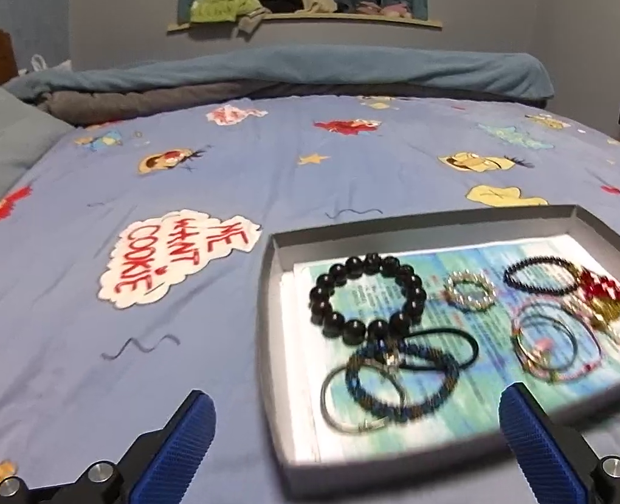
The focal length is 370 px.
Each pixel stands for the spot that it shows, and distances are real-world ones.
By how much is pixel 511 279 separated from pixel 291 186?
28.0cm

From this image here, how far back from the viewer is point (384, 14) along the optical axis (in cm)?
202.3

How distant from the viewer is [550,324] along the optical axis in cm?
22.0

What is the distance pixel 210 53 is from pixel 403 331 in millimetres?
2205

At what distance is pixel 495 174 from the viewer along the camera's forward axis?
473 mm

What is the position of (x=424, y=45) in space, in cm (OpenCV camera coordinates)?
(66.8, -132.1, 202.2)

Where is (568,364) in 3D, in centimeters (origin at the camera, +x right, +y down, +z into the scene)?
(16.2, 6.9, 18.8)

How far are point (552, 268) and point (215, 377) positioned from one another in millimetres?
279

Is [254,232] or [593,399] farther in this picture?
[254,232]

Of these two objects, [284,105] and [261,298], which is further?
[284,105]

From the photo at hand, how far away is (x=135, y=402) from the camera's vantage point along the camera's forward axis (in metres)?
0.194

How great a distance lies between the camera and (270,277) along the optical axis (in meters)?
0.263

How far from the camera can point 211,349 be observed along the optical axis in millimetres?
230

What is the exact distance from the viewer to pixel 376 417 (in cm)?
17.9

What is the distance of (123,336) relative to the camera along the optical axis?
24.0 centimetres

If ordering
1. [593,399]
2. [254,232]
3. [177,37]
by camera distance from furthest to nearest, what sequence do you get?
[177,37] > [254,232] > [593,399]

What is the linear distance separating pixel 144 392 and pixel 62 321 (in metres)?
0.119

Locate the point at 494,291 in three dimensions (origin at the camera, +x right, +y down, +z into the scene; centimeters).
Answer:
(13.7, 2.8, 25.3)

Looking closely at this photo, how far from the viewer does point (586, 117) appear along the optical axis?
4.988ft

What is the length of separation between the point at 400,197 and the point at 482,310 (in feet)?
0.633

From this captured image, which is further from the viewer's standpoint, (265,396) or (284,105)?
(284,105)

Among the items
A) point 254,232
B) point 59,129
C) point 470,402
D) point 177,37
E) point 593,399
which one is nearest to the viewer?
point 593,399
